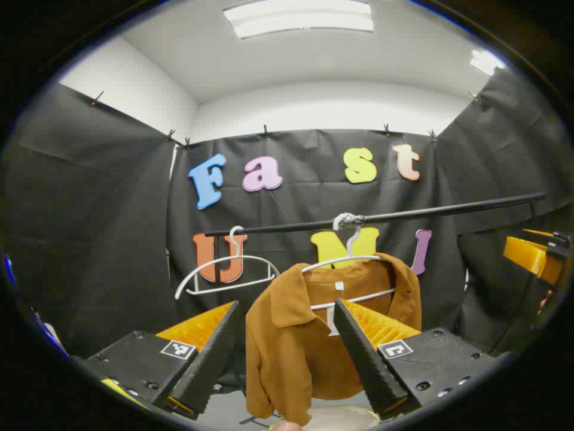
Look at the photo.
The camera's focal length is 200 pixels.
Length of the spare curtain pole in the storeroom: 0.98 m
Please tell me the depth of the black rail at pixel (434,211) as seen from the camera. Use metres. It's about 0.240 m away.
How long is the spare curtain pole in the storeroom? 0.98 m
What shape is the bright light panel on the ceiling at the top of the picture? Roughly rectangular.
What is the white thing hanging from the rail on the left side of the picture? It is an empty clothes hanger.
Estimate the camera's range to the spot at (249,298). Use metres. The camera is 0.876 m from the spot at (249,298).
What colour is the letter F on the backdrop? The letter F is blue.
